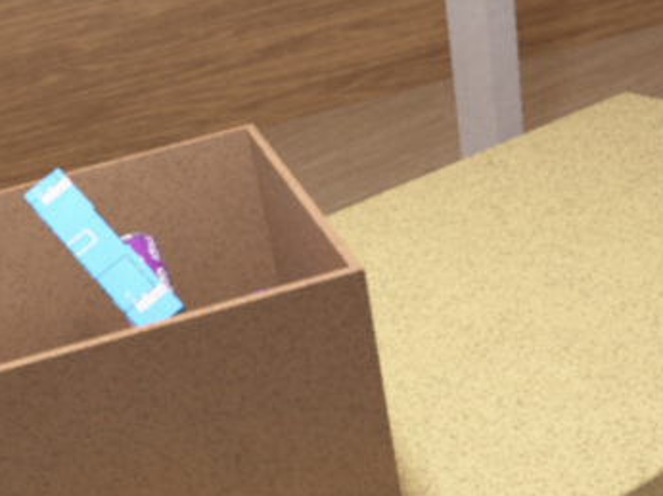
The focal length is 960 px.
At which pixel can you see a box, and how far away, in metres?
(102,251), 0.864 metres

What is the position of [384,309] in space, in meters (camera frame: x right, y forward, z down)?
(0.059, 1.082, 0.069)

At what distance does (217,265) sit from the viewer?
1.088 m

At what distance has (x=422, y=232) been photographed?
1244mm

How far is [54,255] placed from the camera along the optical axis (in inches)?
40.50

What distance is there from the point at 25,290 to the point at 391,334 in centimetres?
40.5

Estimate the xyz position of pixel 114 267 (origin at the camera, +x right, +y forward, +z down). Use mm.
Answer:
(-197, 856, 17)

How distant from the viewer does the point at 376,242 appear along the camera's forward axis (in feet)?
4.072

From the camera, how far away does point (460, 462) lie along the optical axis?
82.2cm

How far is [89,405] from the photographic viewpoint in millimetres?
671

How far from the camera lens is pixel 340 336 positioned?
70.7 centimetres

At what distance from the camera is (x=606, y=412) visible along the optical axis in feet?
2.805
